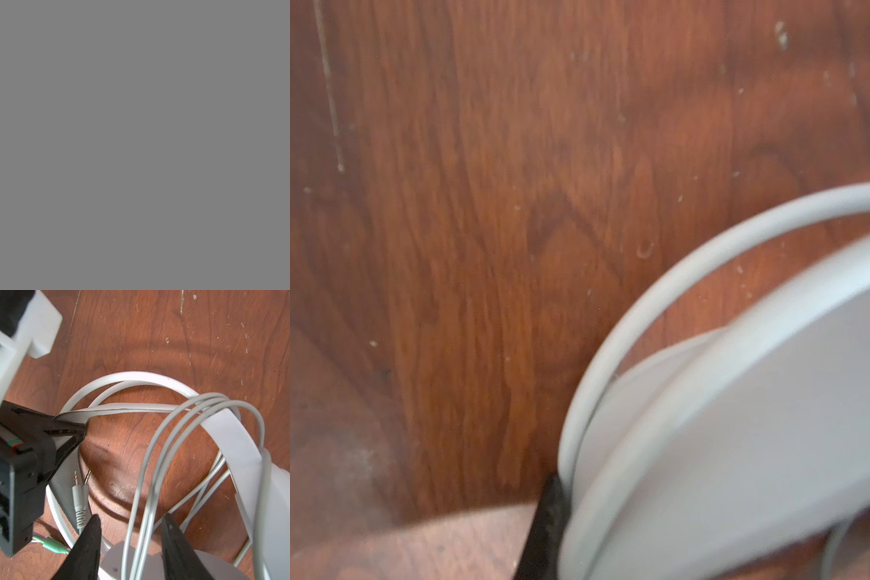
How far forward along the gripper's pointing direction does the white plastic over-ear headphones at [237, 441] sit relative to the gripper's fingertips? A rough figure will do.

1 in

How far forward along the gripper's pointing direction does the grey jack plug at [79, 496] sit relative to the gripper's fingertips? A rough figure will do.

2 in

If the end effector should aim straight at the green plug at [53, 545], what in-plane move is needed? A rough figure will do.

Left: 4 in, then down: 5 in

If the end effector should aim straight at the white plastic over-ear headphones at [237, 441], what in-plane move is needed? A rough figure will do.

Right: 3 in, then up: 1 in

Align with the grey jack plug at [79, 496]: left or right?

Left

